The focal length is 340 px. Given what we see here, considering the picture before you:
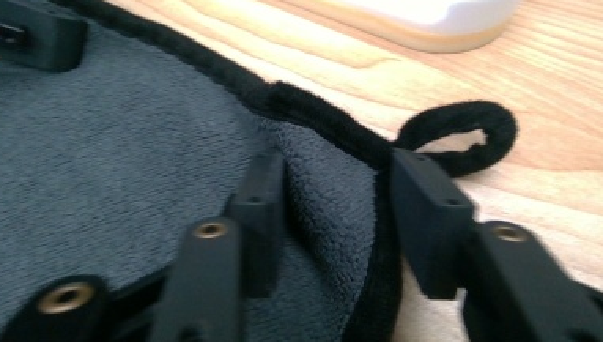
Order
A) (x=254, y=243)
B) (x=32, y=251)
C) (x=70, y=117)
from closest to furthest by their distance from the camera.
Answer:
(x=254, y=243)
(x=32, y=251)
(x=70, y=117)

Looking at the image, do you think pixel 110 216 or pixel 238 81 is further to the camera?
pixel 238 81

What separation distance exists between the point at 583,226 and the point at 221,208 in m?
0.108

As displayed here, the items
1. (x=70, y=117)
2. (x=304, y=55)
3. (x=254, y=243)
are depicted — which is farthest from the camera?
(x=304, y=55)

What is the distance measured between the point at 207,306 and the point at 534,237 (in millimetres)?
61

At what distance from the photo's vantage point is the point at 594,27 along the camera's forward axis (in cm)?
14.1

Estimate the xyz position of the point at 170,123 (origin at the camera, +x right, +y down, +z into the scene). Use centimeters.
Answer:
(-4.3, -1.6, 11.5)

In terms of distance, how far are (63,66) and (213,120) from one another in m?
0.069

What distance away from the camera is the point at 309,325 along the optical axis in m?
0.080

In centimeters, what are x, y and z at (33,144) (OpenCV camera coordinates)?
(-8.8, -0.9, 11.4)

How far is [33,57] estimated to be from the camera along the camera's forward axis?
0.125 metres

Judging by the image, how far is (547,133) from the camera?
0.118 m

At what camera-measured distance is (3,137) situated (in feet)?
0.380

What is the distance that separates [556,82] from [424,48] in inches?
2.04

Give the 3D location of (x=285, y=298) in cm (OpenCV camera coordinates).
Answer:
(-0.4, 3.1, 8.3)

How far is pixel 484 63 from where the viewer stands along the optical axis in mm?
137

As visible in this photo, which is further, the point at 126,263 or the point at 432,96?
the point at 432,96

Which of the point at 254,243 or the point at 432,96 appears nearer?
the point at 254,243

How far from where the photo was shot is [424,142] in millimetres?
102

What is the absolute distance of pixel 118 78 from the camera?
5.08 inches

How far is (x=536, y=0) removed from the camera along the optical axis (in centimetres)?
15.3

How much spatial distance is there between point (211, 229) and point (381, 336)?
0.046 meters

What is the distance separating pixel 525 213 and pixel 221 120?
0.101 m
